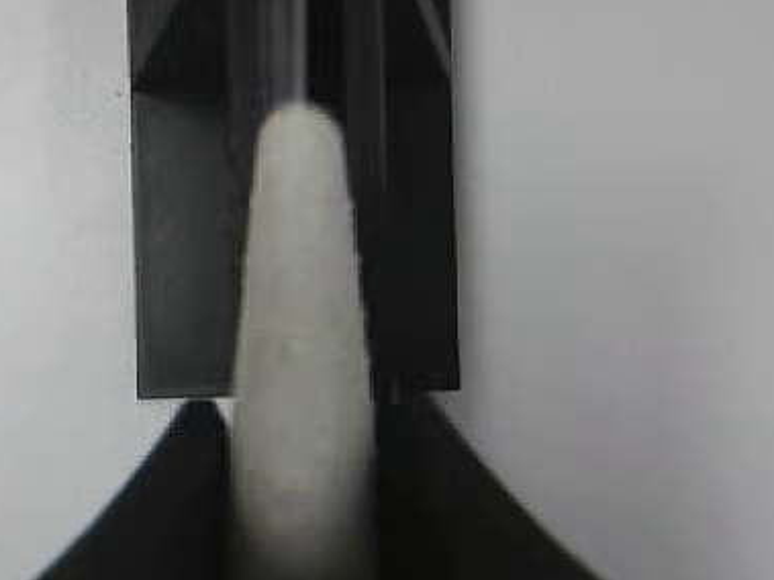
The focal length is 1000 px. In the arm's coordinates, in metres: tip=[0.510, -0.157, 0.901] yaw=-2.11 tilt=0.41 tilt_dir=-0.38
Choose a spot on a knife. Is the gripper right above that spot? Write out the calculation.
Knife: at (299, 329)
Where the gripper would land: (308, 477)
Offset right in the picture ≈ 0.000 m
Offset up in the picture ≈ 0.018 m
Picture right, in the arm's axes = (cos(yaw), sin(yaw)) = (cos(-2.11), sin(-2.11)) = (-0.513, -0.858)
Picture up, in the arm's axes = (-sin(yaw), cos(yaw)) = (0.858, -0.513)
Move = offset right × picture right + offset up × picture up = 0.000 × (-0.513, -0.858) + 0.018 × (0.858, -0.513) = (0.015, -0.009) m
New position = tip + move = (0.510, -0.157) + (0.015, -0.009) = (0.525, -0.166) m
Length of the move = √(0.015² + (-0.009)²) = 0.017 m
Lined up (within 0.02 m)? 0.017 < 0.02, so yes
